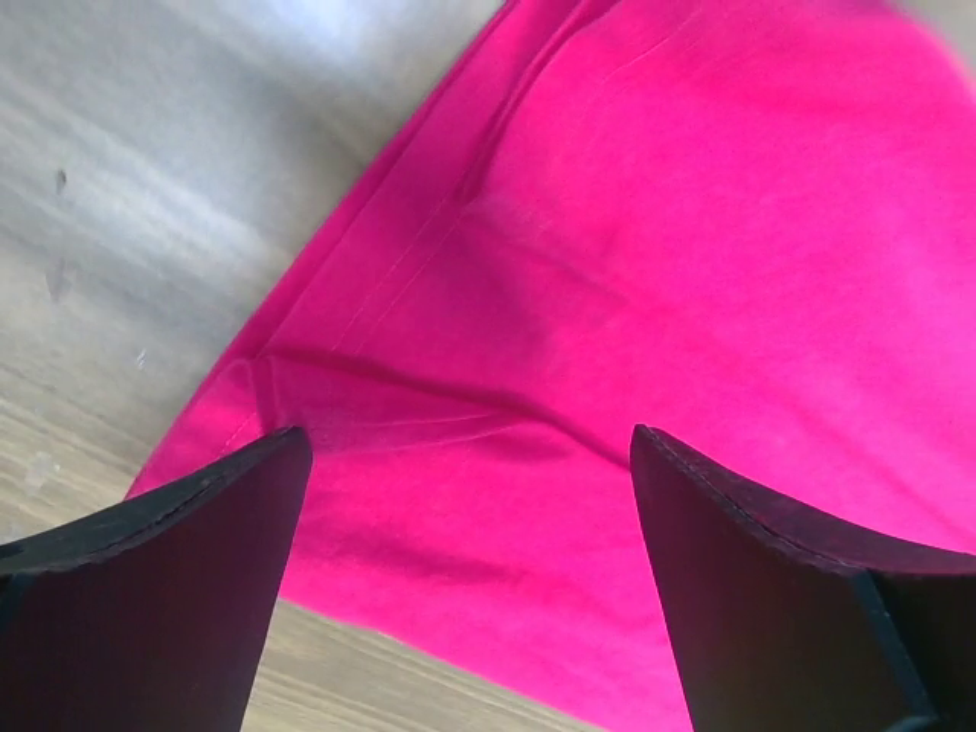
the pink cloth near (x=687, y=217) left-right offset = Right by 6.1 centimeters.
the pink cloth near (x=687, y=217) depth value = 16.8 centimeters.
